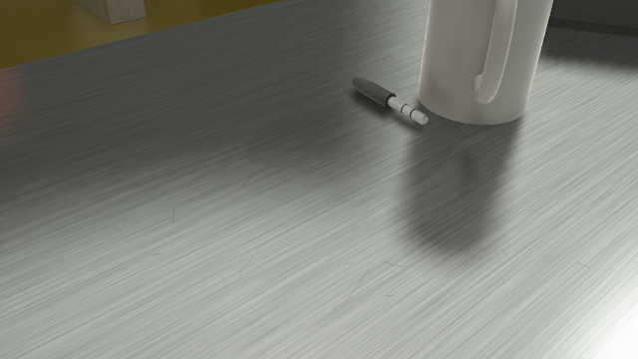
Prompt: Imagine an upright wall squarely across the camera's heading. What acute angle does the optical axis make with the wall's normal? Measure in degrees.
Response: 35

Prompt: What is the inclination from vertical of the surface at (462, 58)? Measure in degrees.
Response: 0

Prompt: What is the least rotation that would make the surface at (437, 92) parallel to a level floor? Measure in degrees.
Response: 90

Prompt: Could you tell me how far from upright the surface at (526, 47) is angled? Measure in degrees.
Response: 0

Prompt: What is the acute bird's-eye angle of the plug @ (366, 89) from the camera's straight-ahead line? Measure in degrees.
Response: 38

